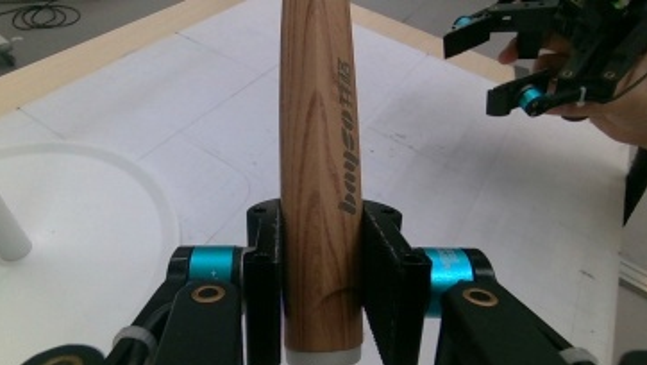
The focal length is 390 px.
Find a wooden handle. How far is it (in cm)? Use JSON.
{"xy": [320, 170], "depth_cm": 9.5}
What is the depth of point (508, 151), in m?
0.399
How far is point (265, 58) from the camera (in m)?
0.454
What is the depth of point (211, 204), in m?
0.307
